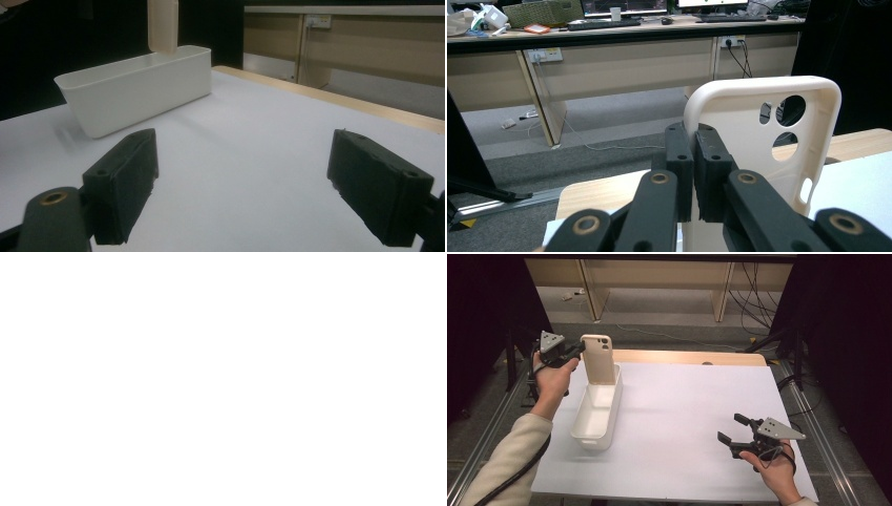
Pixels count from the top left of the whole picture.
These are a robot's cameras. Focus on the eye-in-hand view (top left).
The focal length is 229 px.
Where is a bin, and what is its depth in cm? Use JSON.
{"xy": [135, 87], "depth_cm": 38.3}
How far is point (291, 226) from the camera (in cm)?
22.1
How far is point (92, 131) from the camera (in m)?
0.37
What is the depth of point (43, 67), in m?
0.68
